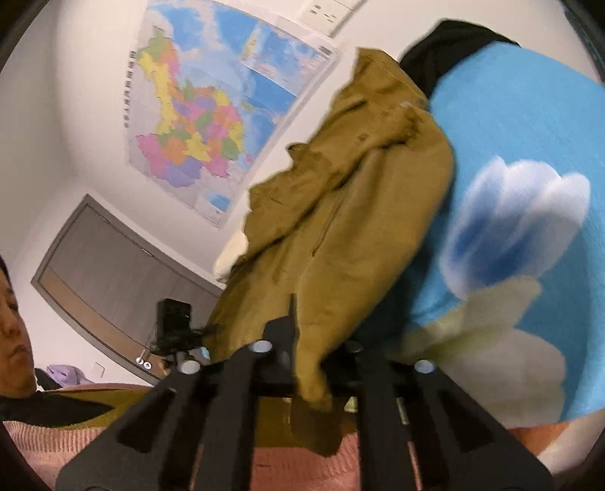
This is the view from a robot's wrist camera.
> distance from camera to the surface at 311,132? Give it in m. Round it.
0.58 meters.
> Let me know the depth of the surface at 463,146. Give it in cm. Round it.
It's roughly 15 centimeters from the lens.
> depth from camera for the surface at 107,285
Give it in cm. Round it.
It's roughly 126 centimeters from the lens.
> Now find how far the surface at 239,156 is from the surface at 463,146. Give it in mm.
Somewhere around 694 millimeters.
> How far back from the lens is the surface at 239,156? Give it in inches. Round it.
28 inches.
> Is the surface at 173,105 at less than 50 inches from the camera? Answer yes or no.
yes
